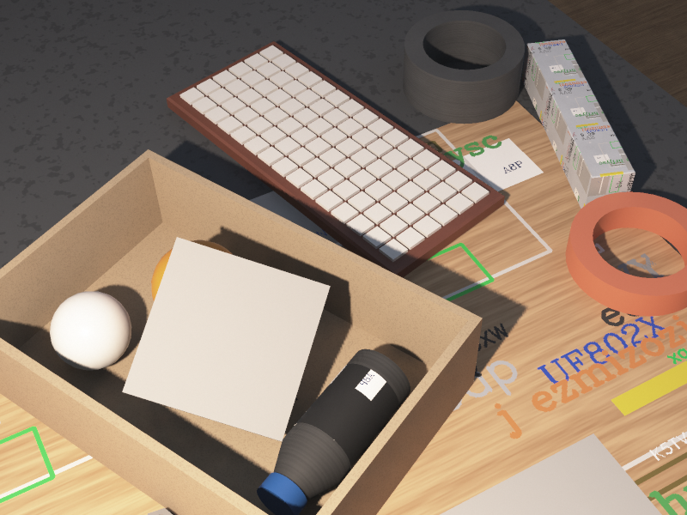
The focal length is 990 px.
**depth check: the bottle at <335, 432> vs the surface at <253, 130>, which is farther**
surface at <253, 130>

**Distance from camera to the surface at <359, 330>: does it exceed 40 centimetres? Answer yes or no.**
yes

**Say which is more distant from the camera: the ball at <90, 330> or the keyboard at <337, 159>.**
keyboard

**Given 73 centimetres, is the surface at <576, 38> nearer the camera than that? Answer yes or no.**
no

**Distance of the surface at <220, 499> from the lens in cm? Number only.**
57.3

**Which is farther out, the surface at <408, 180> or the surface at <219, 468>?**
surface at <408, 180>

